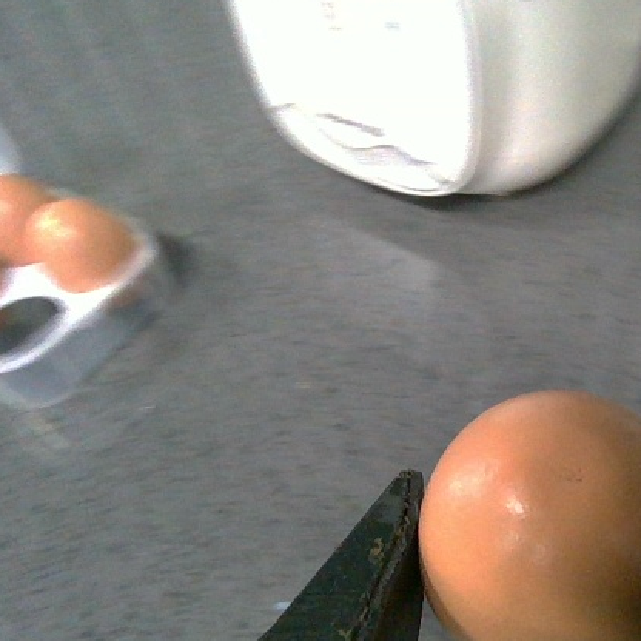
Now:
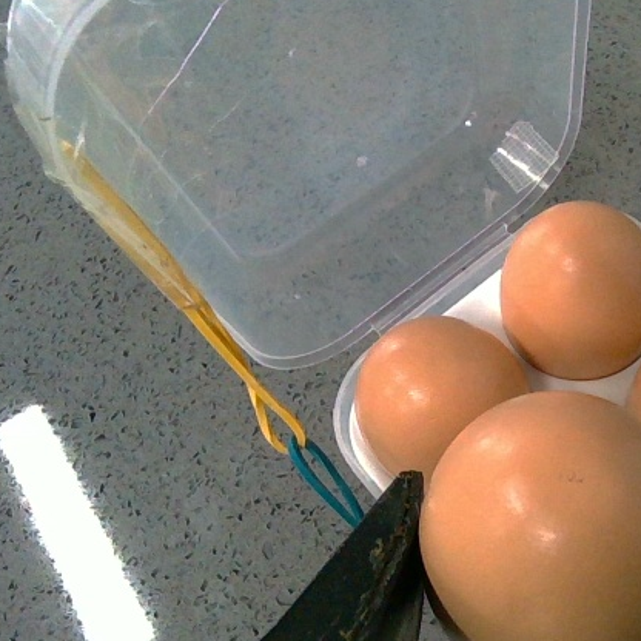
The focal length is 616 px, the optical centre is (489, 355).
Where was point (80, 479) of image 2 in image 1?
out of view
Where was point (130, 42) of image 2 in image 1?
out of view
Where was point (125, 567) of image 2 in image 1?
out of view
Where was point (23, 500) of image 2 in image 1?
out of view
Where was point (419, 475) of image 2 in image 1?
on the gripper
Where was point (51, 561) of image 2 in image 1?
out of view
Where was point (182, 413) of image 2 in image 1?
out of view
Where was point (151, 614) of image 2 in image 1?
out of view
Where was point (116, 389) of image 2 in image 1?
out of view
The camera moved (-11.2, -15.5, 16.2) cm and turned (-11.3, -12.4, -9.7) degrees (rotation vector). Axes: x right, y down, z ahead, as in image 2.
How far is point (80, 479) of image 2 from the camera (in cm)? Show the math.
Match in image 1: out of view, so can't triangulate
Depth by eye ≈ 19.7 cm
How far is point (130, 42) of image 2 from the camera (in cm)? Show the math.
Match in image 1: out of view, so can't triangulate
Depth by eye ≈ 10.1 cm
